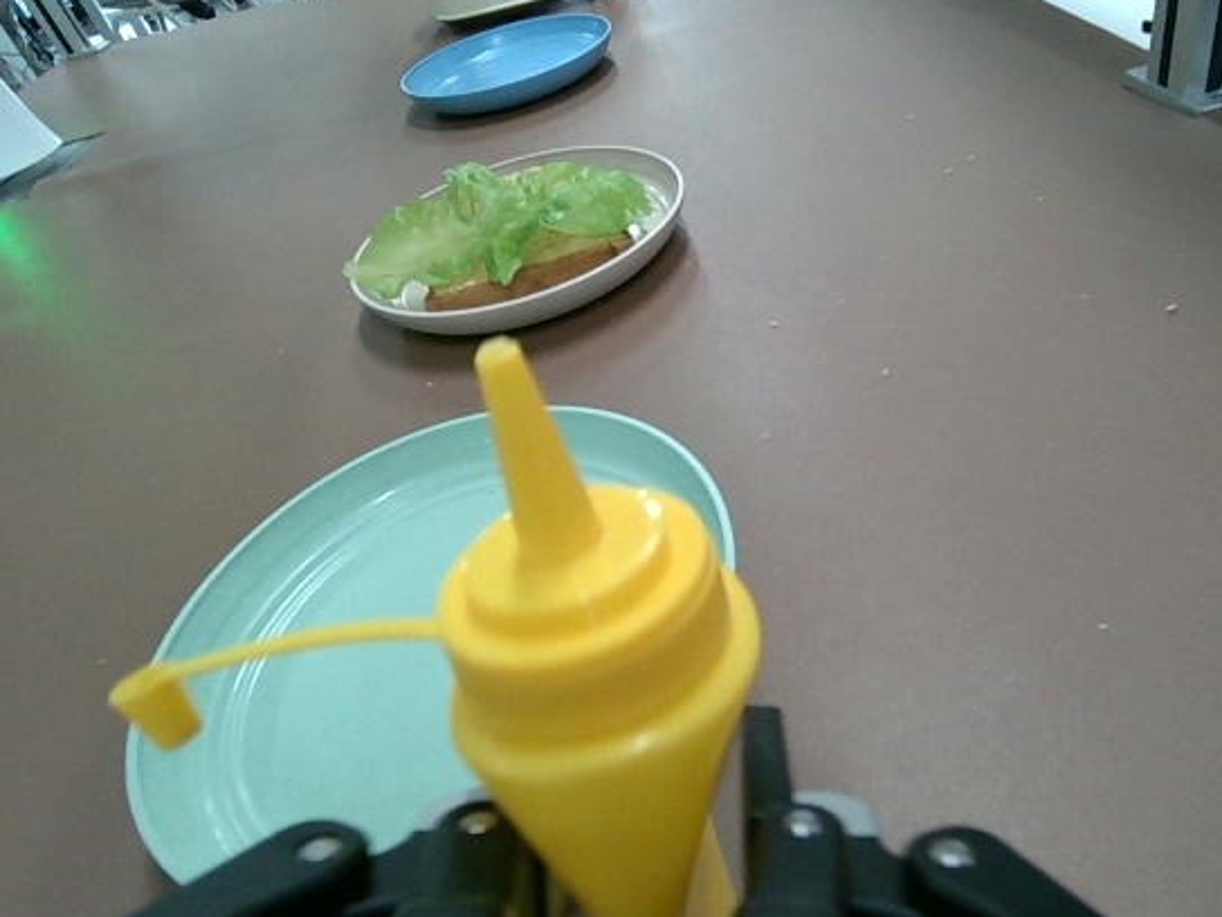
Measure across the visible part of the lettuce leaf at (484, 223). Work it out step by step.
Physical span ≈ 16.0 cm
Edges: (372, 238), (650, 203)
Span in pixels = √((650 − 372)² + (238 − 203)²) = 280 px
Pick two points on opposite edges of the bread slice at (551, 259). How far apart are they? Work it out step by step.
Physical span ≈ 10.9 cm
Edges: (428, 307), (619, 233)
Span in pixels = √((619 − 428)² + (307 − 233)²) = 205 px
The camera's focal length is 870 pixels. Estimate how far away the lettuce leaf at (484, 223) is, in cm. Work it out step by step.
Depth = focal length × physical span / span in pixels = 870 × 16.0 / 280 = 49.7 cm
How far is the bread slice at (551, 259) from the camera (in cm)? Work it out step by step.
Depth = focal length × physical span / span in pixels = 870 × 10.9 / 205 = 46.3 cm
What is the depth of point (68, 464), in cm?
45.1
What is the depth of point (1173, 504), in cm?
28.9
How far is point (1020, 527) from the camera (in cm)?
29.5
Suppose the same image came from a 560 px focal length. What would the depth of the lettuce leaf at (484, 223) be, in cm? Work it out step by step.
Depth = focal length × physical span / span in pixels = 560 × 16.0 / 280 = 32.0 cm
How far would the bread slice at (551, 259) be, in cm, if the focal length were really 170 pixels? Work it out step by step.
Depth = focal length × physical span / span in pixels = 170 × 10.9 / 205 = 9.0 cm
